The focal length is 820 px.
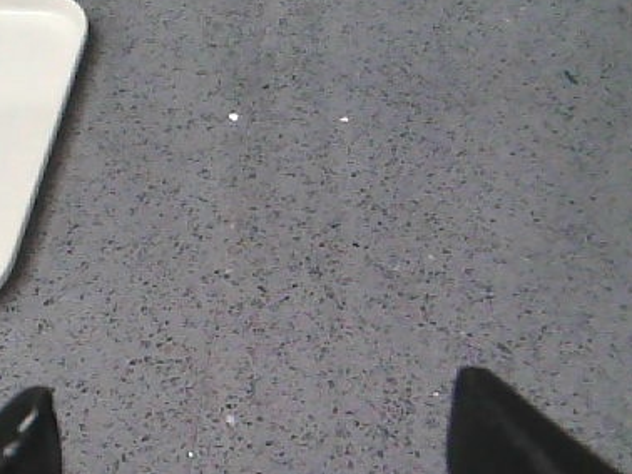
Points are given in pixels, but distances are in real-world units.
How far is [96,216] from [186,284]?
0.197 feet

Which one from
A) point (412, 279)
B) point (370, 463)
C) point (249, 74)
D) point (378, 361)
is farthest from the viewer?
point (249, 74)

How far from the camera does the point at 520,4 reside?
1.598ft

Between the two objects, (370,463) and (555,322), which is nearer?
(370,463)

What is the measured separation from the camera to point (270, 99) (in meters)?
0.437

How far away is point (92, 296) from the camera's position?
0.360 meters

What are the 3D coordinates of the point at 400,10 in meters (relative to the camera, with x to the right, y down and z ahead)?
(0.049, -0.132, 0.482)

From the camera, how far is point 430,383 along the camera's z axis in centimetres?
34.3

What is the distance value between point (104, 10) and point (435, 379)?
290 mm

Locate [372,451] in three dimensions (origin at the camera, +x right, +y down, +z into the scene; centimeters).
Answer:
(2.1, 8.3, 32.5)

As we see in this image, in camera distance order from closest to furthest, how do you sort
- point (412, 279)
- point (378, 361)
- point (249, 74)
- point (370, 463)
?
point (370, 463) → point (378, 361) → point (412, 279) → point (249, 74)

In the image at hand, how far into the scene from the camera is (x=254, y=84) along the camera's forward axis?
1.454 ft

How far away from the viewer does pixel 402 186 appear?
1.324ft

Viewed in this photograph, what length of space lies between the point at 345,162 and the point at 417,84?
0.228 feet

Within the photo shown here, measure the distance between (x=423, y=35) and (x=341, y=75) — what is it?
2.25 inches

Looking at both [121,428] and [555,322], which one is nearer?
[121,428]

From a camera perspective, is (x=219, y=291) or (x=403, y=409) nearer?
(x=403, y=409)

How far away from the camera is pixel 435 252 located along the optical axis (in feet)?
1.250

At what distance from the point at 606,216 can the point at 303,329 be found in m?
0.154

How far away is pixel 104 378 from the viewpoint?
33.8cm

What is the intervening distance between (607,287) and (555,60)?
146 mm

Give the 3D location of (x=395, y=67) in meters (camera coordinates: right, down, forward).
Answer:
(0.043, -0.093, 0.453)

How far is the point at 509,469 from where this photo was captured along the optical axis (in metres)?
0.095
